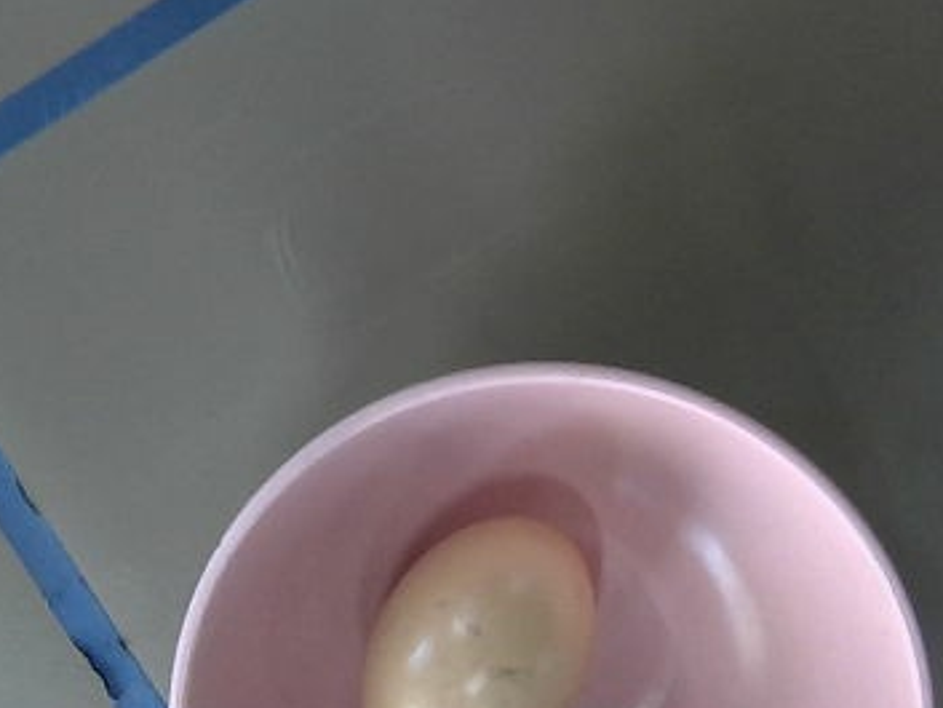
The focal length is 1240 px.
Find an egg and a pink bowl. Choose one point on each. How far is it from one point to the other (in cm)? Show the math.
Egg: pixel (476, 653), depth: about 24.4 cm
Pink bowl: pixel (778, 538), depth: about 23.7 cm
Offset across the image: about 6.3 cm
Depth offset = 24.4 - 23.7 = 0.7 cm
Distance = sqrt(offset across the image^2 + depth offset^2) = sqrt(6.3^2 + 0.7^2) = 6.3 cm
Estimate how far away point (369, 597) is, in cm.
25.5
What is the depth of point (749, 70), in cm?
25.7
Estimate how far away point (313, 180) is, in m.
0.26
